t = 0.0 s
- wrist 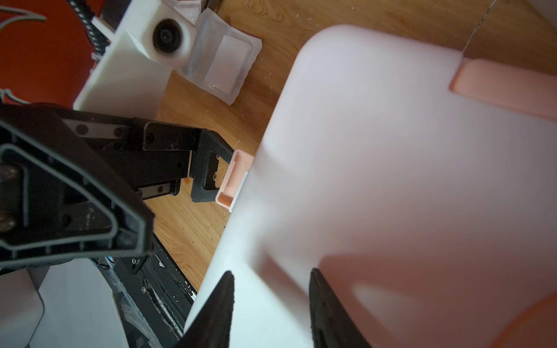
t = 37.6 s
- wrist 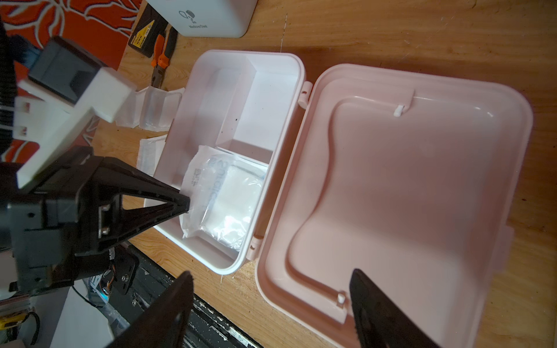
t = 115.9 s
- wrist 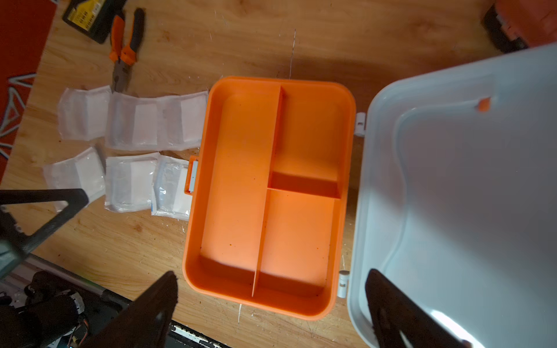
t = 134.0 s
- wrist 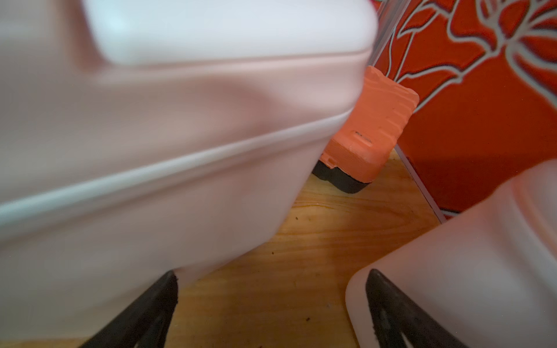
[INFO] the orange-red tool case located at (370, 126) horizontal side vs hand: right
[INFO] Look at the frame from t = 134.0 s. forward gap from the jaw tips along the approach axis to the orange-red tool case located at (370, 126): 14 cm
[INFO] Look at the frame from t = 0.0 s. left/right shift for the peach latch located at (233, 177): left: 3 cm
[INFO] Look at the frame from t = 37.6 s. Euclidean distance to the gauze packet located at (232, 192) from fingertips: 14 cm
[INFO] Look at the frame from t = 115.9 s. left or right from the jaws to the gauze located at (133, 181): left
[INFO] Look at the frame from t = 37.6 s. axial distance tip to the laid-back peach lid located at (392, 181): 9 cm
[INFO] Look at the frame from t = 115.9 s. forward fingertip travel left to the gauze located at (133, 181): 25 cm
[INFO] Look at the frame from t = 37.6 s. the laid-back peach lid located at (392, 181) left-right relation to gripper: right
